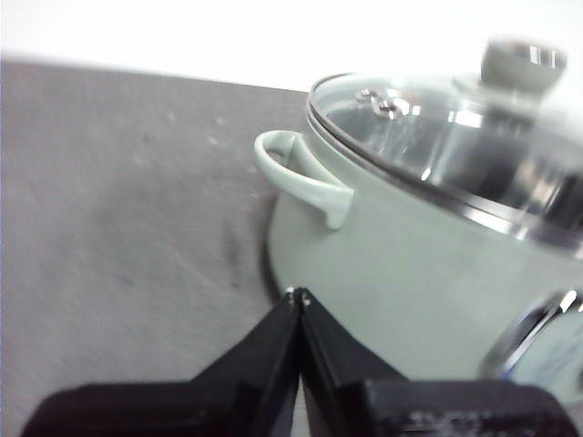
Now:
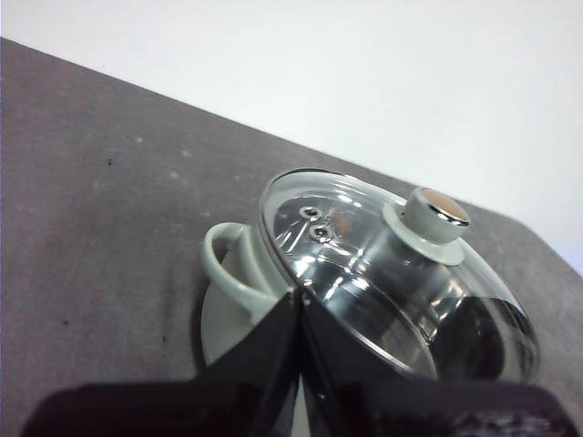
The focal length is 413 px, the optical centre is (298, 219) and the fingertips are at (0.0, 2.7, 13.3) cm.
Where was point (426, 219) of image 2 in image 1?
[513, 68]
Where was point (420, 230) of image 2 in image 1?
[508, 84]
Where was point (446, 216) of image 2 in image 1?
[538, 56]
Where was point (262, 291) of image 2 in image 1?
[335, 184]
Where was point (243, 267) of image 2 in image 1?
[305, 167]
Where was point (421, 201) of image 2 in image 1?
[501, 46]
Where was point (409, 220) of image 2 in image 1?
[491, 77]
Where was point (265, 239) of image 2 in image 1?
[322, 132]
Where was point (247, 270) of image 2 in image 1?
[310, 170]
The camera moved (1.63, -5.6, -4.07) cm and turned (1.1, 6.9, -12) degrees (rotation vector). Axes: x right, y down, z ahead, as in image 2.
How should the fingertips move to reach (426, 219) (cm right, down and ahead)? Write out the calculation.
Match in image 1: (513, 68)
Lens distortion: small
Corrected for the turn = (513, 68) rotated by (-1.1, -6.9, 12) degrees = (476, 125)
Disparity in y = 125 - 219 = -94 px
Pixels from centre = 125 - 219 = -94 px
Depth = (focal length * move down - pixels from centre * move ahead) / disparity = (413 * (-5.6) - (-94) * (-4.07)) / (-94) = (-2312.8 - 382.58) / (-94) = -2695.38 / (-94) = 28.7 cm
Right of the camera = (x - centre x) * depth / focal length = (426 - 298) * 28.7 / 413 = 8.9 cm
Down from the camera = (y - centre y) * depth / focal length = (219 - 219) * 28.7 / 413 = 0.0 cm
Offset = (right, down, depth) - fingertips = (8.9, 0.0, 28.7) - (0.0, 2.7, 13.3) = (8.9, -2.7, 15.4) cm
Would the fingertips close on that exact spot? no
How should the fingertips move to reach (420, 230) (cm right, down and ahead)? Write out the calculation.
Match in image 1: (508, 84)
Lens distortion: small
Corrected for the turn = (508, 84) rotated by (-1.1, -6.9, 12) degrees = (469, 138)
Disparity in y = 138 - 230 = -92 px
Pixels from centre = 138 - 219 = -81 px
Depth = (focal length * move down - pixels from centre * move ahead) / disparity = (413 * (-5.6) - (-81) * (-4.07)) / (-92) = (-2312.8 - 329.67) / (-92) = -2642.47 / (-92) = 28.7 cm
Right of the camera = (x - centre x) * depth / focal length = (420 - 298) * 28.7 / 413 = 8.5 cm
Down from the camera = (y - centre y) * depth / focal length = (230 - 219) * 28.7 / 413 = 0.8 cm
Offset = (right, down, depth) - fingertips = (8.5, 0.8, 28.7) - (0.0, 2.7, 13.3) = (8.5, -1.9, 15.4) cm
Would the fingertips close on that exact spot? no
